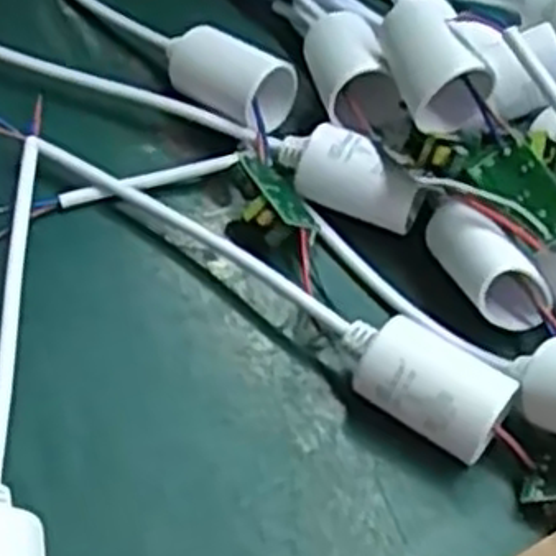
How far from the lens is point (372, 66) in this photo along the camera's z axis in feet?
1.152

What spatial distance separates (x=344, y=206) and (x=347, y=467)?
9.4 centimetres

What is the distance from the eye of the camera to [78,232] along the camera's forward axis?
1.163 ft

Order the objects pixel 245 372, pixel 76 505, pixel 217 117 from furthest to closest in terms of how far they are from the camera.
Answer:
pixel 217 117 > pixel 245 372 > pixel 76 505

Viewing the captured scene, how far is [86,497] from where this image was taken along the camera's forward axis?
0.289 m

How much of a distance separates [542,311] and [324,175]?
3.40 inches

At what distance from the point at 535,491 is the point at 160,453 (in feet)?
0.362

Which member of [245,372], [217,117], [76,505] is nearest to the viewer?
[76,505]

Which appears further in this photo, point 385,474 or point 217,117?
point 217,117

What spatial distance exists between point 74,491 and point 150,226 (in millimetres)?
102

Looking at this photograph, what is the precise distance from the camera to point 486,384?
11.47 inches

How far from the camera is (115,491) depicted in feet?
0.955

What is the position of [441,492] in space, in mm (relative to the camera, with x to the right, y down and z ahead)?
(49, 64, 306)

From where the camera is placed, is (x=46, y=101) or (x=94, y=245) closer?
(x=94, y=245)

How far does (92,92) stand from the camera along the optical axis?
15.20 inches

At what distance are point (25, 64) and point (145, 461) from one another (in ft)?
0.577

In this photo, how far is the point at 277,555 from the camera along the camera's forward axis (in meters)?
0.288

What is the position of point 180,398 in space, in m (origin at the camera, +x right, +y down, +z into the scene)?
(-0.030, 0.038, 0.316)

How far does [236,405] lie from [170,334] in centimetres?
3.4

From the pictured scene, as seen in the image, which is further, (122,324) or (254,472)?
(122,324)

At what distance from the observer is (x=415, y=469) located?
31.0 centimetres

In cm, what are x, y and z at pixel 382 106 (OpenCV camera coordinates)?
(3.7, -6.2, 36.2)

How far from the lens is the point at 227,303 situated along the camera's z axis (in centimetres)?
34.2
